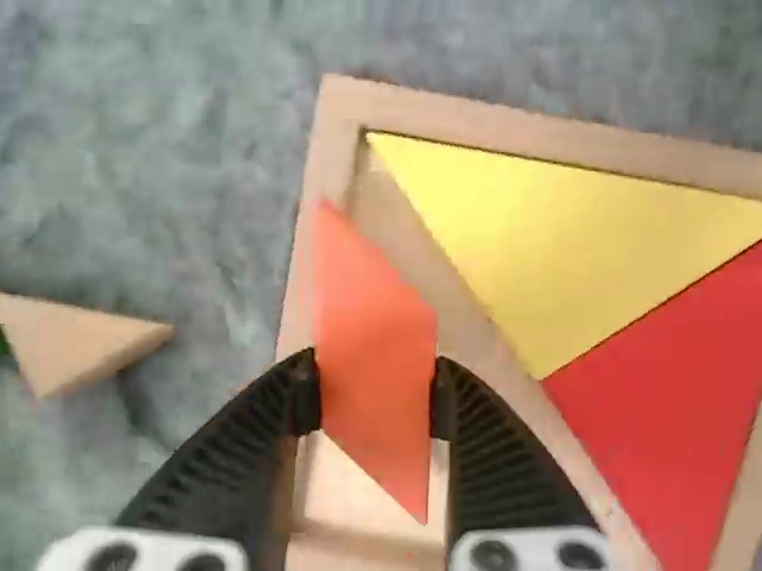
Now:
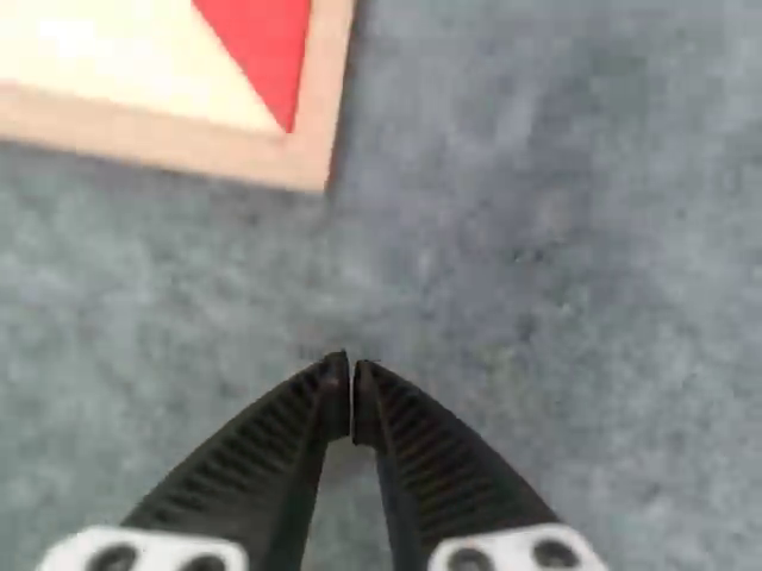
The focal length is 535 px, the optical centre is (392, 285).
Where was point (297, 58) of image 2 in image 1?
[704, 547]
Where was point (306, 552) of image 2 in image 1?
out of view
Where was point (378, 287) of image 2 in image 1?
out of view
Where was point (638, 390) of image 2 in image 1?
out of view
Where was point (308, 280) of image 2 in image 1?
out of view
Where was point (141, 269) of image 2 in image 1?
out of view
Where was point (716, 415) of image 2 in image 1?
out of view
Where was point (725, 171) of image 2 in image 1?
out of view
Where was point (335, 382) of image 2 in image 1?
on the gripper
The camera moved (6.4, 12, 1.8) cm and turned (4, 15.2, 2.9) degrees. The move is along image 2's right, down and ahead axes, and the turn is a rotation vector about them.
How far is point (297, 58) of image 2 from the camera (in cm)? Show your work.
In image 1: (704, 547)
Lens distortion: small
Corrected for the turn = (704, 547) rotated by (-4, -15.2, -2.9) degrees = (555, 551)
Parallax in y = 551 − 58 = 493 px
Pixels from centre = 551 − 285 = 266 px
Depth = (focal length × move down − pixels from centre × move ahead) ÷ parallax = (535 × 12 − 266 × 1.8) ÷ 493 = (6420 − 478.8) ÷ 493 = 5941.2 ÷ 493 = 12.1 cm
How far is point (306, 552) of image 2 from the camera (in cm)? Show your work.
In image 1: out of view, so can't triangulate
Depth ≈ 13.2 cm
